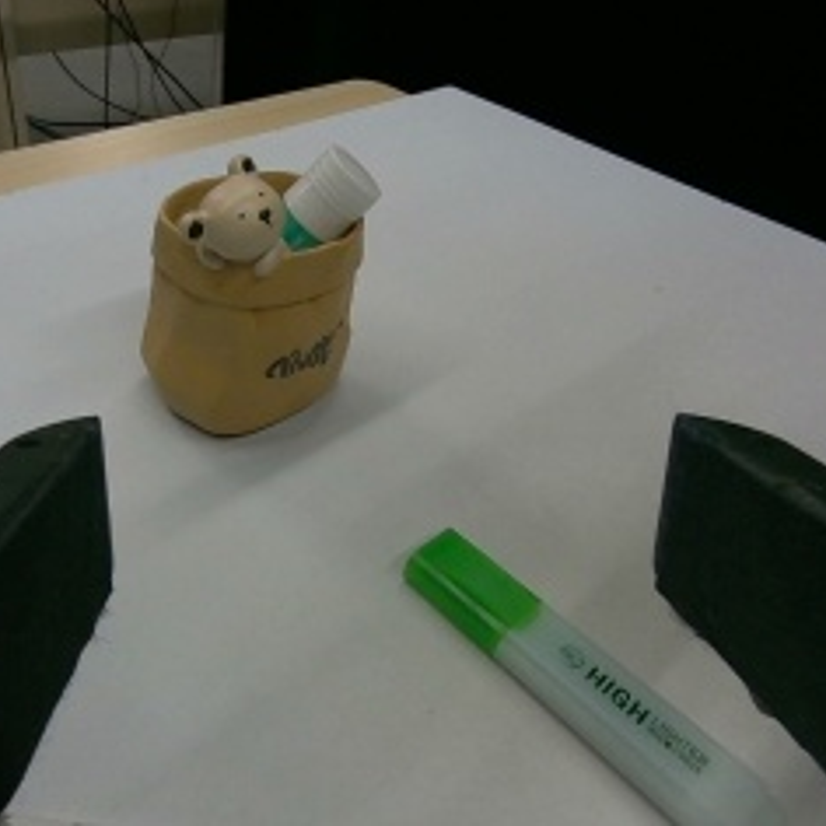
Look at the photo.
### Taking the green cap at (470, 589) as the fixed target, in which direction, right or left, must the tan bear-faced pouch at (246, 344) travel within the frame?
right

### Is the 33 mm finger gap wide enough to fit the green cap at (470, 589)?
yes

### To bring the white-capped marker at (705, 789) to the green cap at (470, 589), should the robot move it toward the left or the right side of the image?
left

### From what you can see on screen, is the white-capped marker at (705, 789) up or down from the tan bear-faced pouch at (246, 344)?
down

